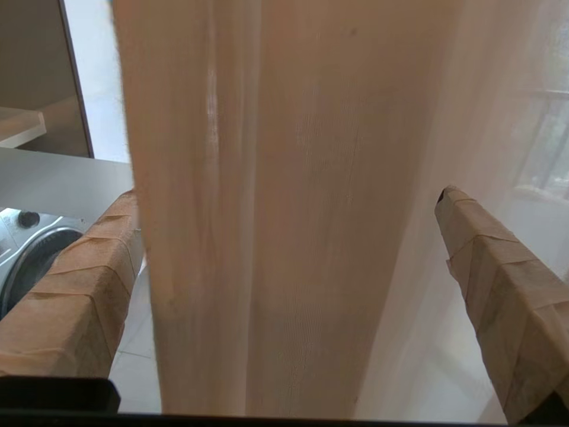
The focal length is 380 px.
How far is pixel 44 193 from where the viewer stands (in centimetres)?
36.3

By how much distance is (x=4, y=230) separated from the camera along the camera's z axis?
107.0 centimetres

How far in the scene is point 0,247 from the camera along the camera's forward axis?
1059 millimetres

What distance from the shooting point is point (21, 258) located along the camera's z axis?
1116 millimetres
